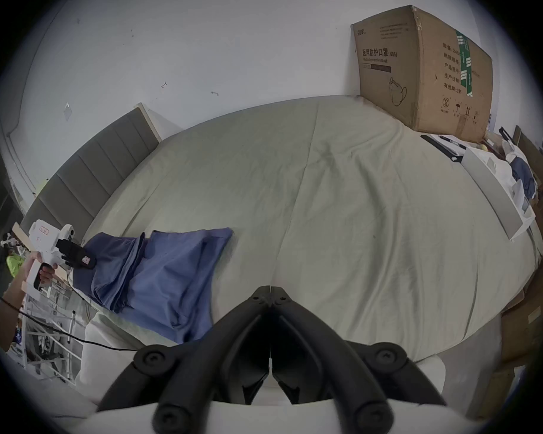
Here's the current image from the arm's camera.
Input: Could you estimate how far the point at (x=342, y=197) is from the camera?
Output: 0.285m
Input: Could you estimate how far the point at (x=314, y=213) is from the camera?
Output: 0.275m
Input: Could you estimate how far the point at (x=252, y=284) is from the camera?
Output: 0.220m
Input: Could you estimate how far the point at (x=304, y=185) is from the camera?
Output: 0.324m
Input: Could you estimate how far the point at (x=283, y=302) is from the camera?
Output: 0.081m
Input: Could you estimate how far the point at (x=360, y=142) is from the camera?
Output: 0.395m
